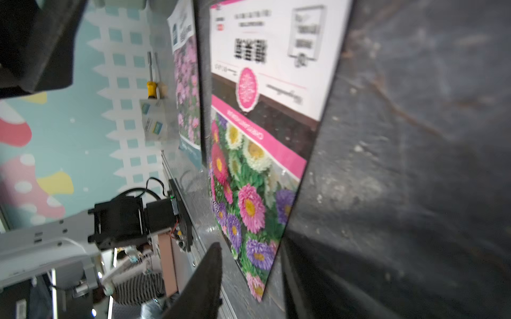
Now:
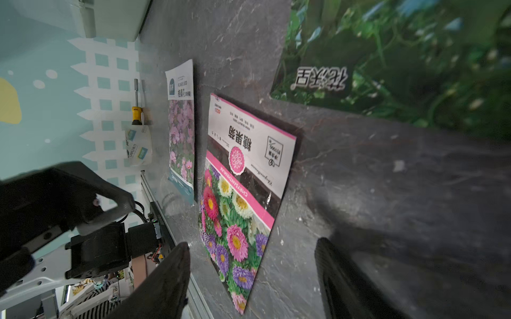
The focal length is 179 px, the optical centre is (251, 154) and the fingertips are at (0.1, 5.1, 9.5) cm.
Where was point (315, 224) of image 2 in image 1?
[397, 148]
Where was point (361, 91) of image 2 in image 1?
out of view
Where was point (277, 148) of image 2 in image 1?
[312, 23]
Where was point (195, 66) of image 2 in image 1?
out of view
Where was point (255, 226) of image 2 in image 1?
[275, 179]
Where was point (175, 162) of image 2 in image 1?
[183, 125]
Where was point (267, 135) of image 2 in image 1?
[293, 8]
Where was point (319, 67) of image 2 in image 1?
out of view
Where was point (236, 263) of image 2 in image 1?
[250, 235]
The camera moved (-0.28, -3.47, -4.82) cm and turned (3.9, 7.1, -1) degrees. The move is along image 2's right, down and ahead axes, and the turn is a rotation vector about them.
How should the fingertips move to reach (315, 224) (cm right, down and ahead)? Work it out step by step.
In image 1: (397, 148)
Lens distortion: small
Without the rotation = (397, 148) rotated by (-3.9, -7.1, 1) degrees = (363, 162)
Disparity in y = 162 - 224 = -62 px
Pixels from centre = 162 - 154 = 8 px
Depth = (focal length * move down - pixels from centre * move ahead) / disparity = (179 * (-3.47) - 8 * (-4.82)) / (-62) = (-621.13 - (-38.56)) / (-62) = -582.57 / (-62) = 9.4 cm
Right of the camera ≈ 3.4 cm
Down from the camera ≈ 3.4 cm
Offset = (right, down, depth) - fingertips = (3.4, 3.4, 9.4) - (0.1, 5.1, 9.5) = (3.3, -1.7, -0.1) cm
Would the fingertips close on that exact spot? maybe
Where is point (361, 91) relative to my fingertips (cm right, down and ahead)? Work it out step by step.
In image 1: out of view, so can't triangulate
Depth by eye ≈ 7.8 cm
Right of the camera ≈ 4.8 cm
Down from the camera ≈ -2.6 cm
Offset = (right, down, depth) - fingertips = (4.8, -2.6, 7.8) - (0.1, 5.1, 9.5) = (4.7, -7.7, -1.7) cm
Would the fingertips close on that exact spot? no
